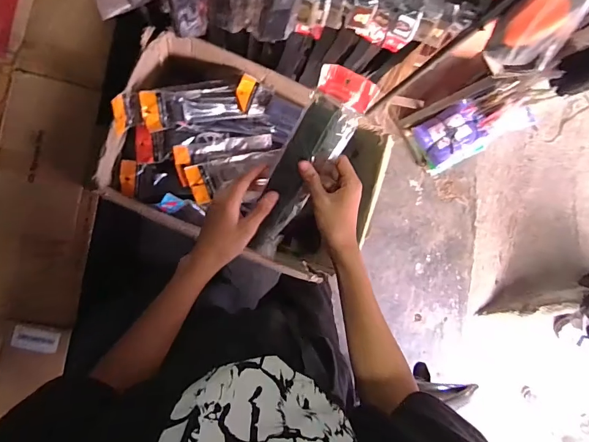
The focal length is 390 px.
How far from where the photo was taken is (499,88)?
104.0 centimetres

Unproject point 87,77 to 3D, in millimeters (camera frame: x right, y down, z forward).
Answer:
(-421, -292, 801)

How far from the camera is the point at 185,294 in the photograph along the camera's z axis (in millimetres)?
508

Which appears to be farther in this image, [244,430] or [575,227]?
[575,227]

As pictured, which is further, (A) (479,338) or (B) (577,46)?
(A) (479,338)

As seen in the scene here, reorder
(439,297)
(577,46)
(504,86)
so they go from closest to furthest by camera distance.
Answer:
(577,46) < (504,86) < (439,297)

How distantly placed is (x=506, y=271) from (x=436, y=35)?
1355 mm

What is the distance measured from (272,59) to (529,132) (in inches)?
56.46

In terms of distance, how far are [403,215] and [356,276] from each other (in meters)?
1.194

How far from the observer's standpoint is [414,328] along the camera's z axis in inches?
65.00

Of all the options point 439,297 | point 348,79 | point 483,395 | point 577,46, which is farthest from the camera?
point 483,395

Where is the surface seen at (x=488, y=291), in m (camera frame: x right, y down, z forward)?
(0.841, 0.307, 1.710)

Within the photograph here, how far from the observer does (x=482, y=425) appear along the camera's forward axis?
1.854m

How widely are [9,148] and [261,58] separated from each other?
60.7 cm

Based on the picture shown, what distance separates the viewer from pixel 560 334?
70.84 inches

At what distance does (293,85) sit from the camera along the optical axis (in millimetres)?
872

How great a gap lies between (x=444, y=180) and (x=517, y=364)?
944 millimetres

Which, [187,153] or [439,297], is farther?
[439,297]

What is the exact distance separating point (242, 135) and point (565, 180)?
173.8 centimetres

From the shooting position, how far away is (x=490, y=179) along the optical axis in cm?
168.1

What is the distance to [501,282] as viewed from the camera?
1.747 metres

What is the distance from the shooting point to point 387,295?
1635 mm

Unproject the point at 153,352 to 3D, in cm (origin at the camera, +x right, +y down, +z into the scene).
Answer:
(-17.2, 16.1, 48.3)
